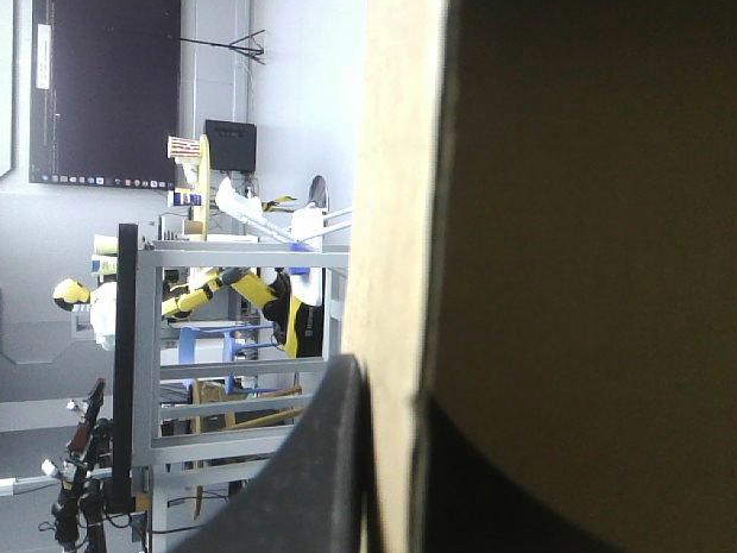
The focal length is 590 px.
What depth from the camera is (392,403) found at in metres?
0.096

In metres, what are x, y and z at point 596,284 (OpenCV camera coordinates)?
(0.037, 0.001, 0.096)

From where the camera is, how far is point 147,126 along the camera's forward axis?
4017 millimetres

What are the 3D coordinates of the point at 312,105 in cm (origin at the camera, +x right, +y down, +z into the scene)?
(-33.5, -101.9, 344.4)

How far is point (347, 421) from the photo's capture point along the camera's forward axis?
9.1 cm

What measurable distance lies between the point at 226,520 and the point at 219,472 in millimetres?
1253

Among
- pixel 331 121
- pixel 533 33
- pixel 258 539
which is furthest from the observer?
pixel 331 121

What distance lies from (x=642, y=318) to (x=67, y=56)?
443.6cm

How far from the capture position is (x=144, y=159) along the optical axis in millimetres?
4026

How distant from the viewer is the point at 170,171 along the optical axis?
13.453 feet

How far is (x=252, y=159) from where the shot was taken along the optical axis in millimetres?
4284

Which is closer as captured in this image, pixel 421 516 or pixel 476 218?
pixel 421 516

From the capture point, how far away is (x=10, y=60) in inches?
144.72

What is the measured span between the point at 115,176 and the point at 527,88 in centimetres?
430.3

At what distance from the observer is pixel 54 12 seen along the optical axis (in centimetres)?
372.4

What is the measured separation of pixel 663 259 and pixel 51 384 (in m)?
4.422

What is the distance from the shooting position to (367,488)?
0.311 feet

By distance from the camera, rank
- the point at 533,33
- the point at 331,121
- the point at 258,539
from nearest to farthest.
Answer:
the point at 258,539 → the point at 533,33 → the point at 331,121

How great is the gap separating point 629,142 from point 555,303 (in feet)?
0.092

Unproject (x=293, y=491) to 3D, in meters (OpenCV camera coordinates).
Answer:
(-0.009, 0.026, 0.073)

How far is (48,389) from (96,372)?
299 mm

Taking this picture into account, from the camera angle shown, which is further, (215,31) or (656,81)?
(215,31)

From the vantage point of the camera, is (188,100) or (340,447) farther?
(188,100)
